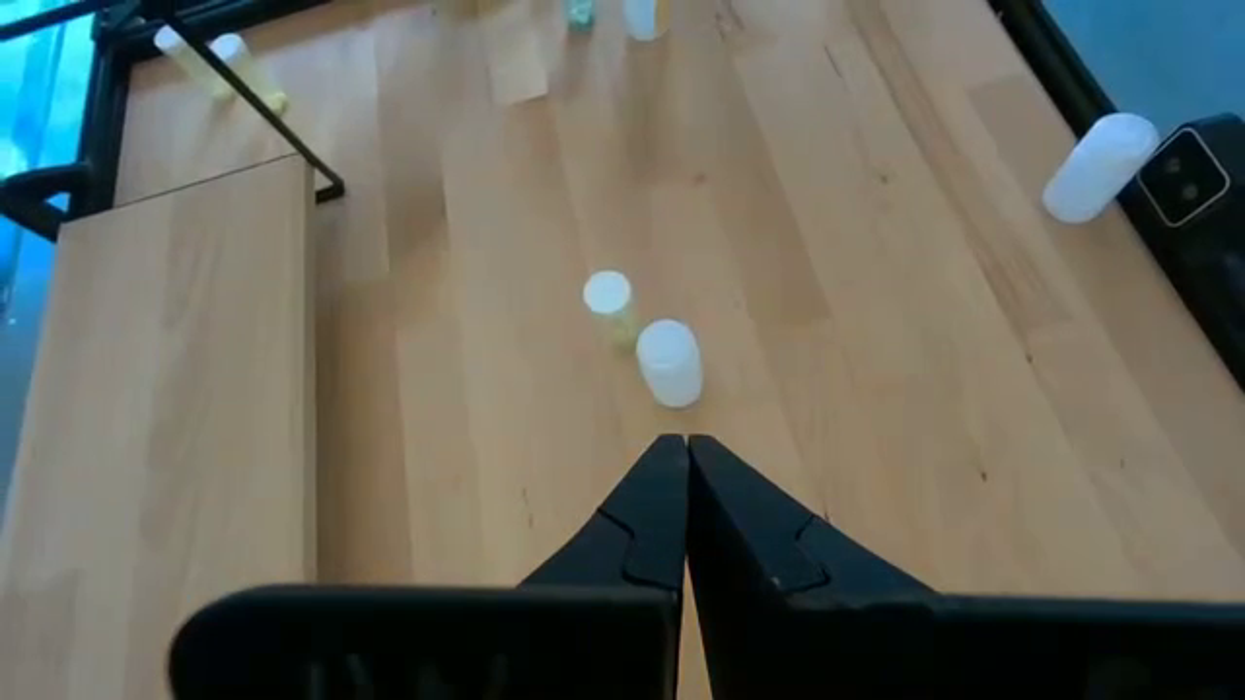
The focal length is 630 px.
The small white bottle near (1117, 146) is roughly 33 mm across.
The range from the camera to the small white bottle near (1117, 146) is 335 mm.
